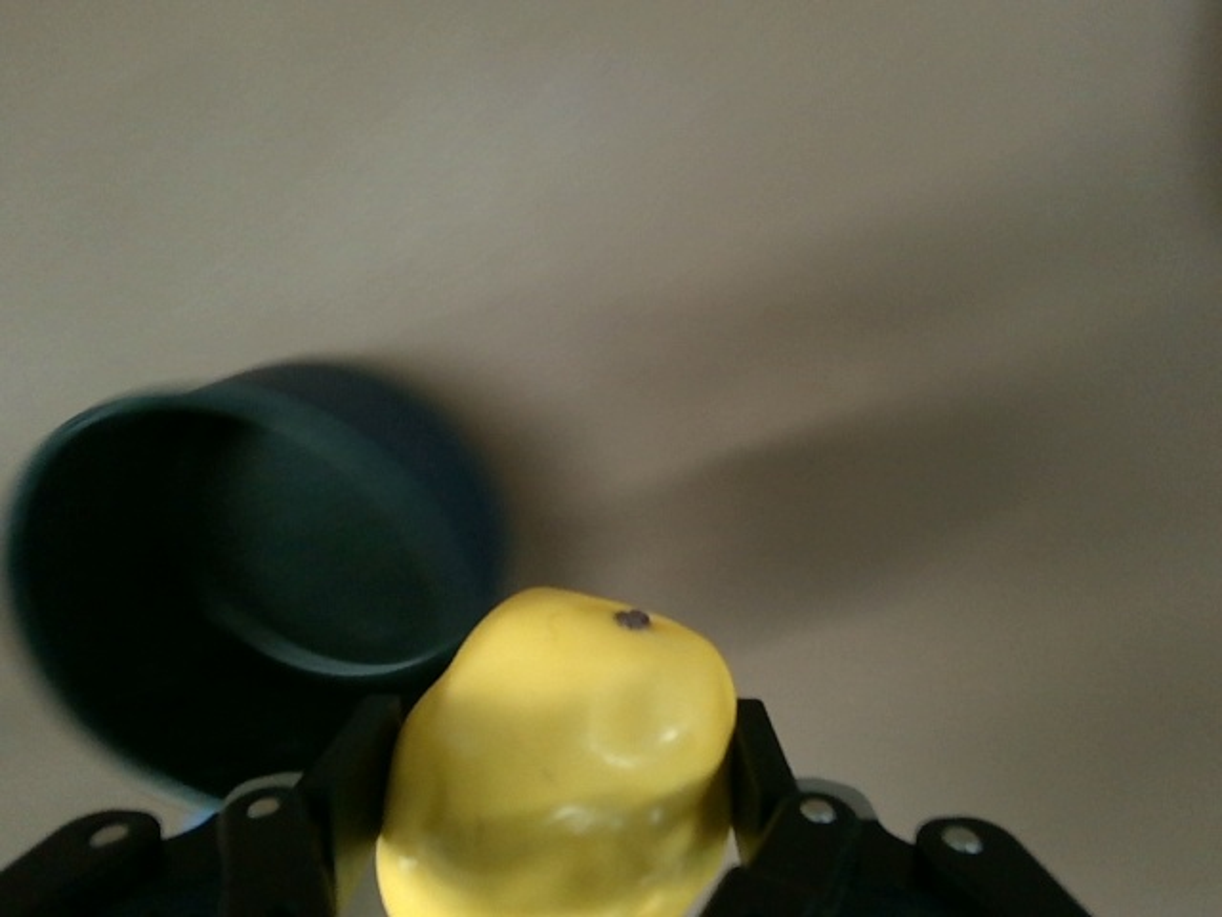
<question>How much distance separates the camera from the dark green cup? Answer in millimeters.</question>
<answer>340 mm</answer>
